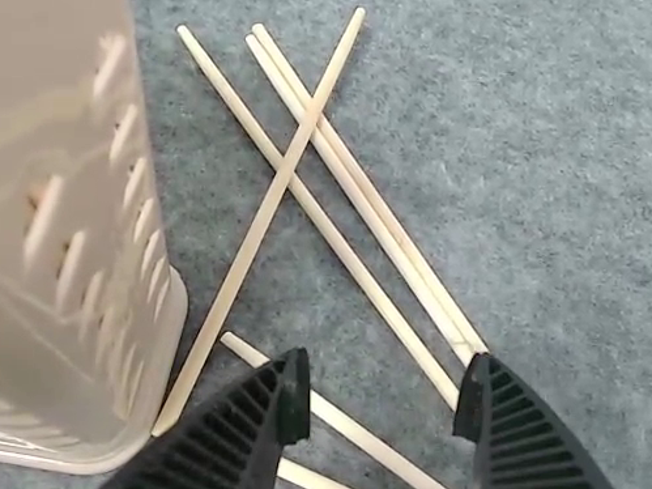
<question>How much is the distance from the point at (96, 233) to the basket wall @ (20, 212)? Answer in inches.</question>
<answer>approx. 1.1 in</answer>
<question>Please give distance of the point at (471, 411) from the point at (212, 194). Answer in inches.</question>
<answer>approx. 5.7 in</answer>
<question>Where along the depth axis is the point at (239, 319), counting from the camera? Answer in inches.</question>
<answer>approx. 8.3 in</answer>
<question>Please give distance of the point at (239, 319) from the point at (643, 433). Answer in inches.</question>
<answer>approx. 6.1 in</answer>
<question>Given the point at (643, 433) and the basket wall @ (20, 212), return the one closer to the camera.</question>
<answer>the basket wall @ (20, 212)</answer>
